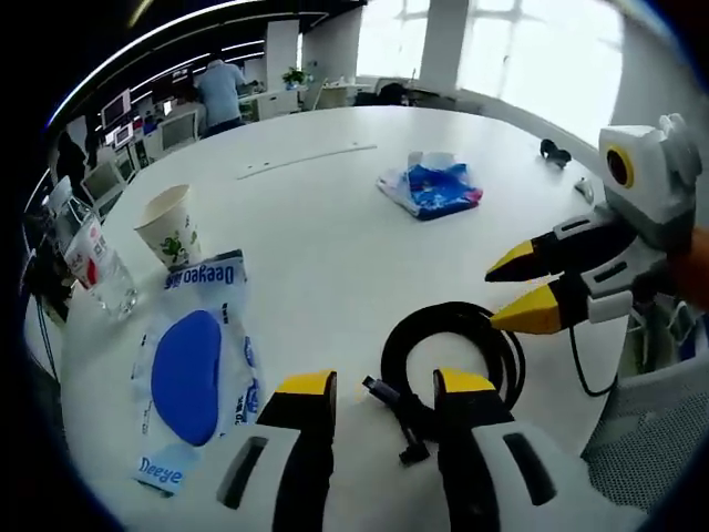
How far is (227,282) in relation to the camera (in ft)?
0.600

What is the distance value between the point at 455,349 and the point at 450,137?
0.645 meters

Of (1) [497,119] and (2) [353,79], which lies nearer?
(1) [497,119]

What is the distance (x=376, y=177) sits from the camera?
1.146 ft

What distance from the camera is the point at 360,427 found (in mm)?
128

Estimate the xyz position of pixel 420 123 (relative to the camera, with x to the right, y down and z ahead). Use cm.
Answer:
(15.3, -52.3, 69.3)

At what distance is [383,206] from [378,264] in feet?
0.341

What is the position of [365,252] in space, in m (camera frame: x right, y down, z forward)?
(-0.012, -0.021, 0.234)

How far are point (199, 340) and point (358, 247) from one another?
17.5 centimetres

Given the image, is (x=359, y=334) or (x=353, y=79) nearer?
(x=359, y=334)

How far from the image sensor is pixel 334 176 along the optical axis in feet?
1.134

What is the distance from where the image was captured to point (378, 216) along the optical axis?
27.8cm

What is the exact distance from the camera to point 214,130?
1.634 m

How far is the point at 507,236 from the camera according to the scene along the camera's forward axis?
0.277 m

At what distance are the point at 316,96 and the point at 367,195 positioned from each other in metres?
1.885

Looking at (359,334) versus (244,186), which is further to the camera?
(244,186)

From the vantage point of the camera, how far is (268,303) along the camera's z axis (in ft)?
0.610

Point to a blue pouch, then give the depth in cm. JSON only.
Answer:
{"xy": [191, 371], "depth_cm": 12.5}
